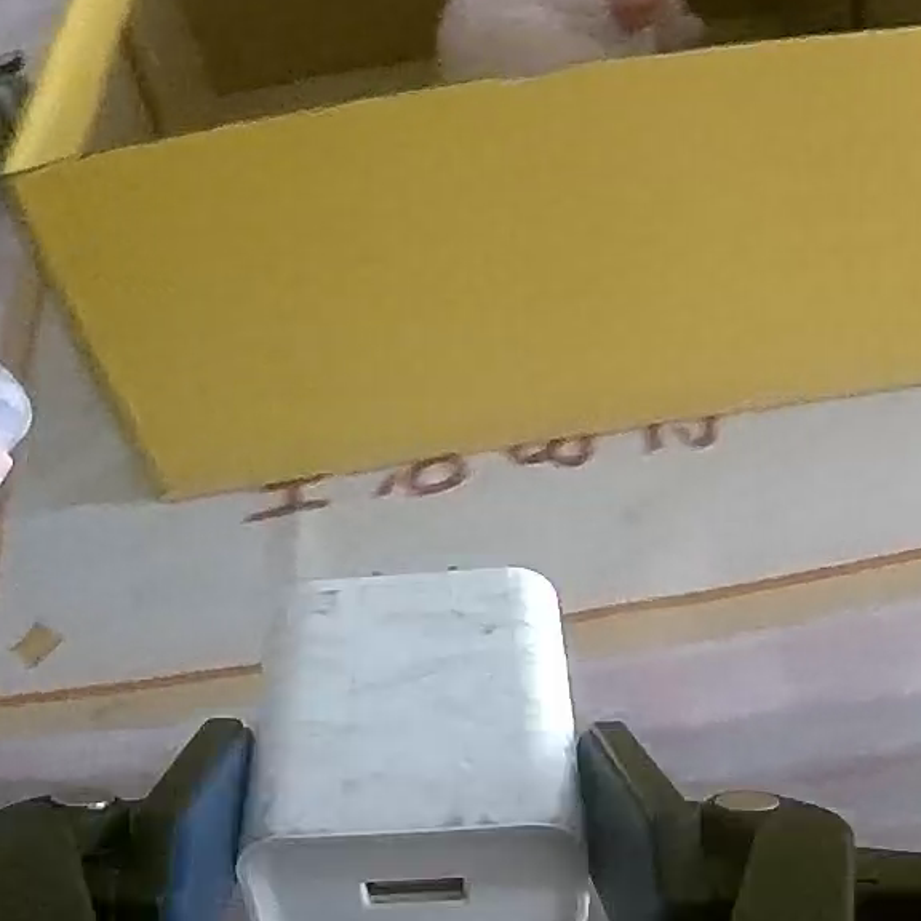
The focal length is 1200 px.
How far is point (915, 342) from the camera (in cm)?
30.2
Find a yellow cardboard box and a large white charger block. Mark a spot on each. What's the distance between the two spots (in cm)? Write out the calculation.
Yellow cardboard box: at (309, 255), depth ≈ 26.8 cm
Large white charger block: at (416, 803), depth ≈ 12.8 cm
Difference across the image ≈ 8.8 cm
Depth difference = 26.8 − 12.8 = 14.0 cm
Distance = √(difference across the image² + depth difference²) = √(8.8² + 14.0²) = 16.5 cm
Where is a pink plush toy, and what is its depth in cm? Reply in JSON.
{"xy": [558, 2], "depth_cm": 34.1}
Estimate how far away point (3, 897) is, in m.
0.080
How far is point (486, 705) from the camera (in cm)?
13.8
